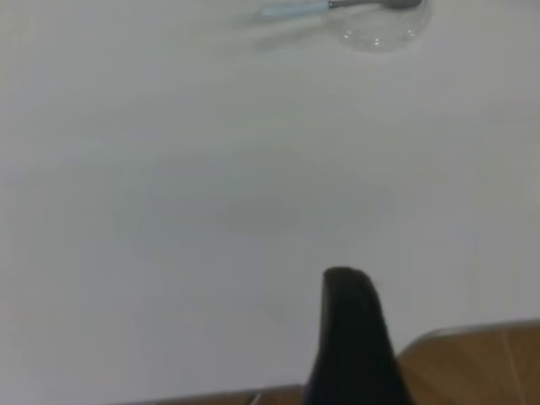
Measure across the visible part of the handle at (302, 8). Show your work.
Real size ≈ 5.8 cm
Opposite edges: (259, 10), (329, 7)
Apparent size = √((329 - 259)² + (10 - 7)²) = 70 px
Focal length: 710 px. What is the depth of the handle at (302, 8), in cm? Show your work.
Distance from the camera = focal length × real size / apparent size = 710 × 5.8 / 70 = 58.8 cm
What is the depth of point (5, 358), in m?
0.479
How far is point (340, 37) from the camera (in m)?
0.579
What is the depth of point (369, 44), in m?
0.574
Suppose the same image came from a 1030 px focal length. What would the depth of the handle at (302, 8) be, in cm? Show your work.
Distance from the camera = focal length × real size / apparent size = 1030 × 5.8 / 70 = 85.3 cm
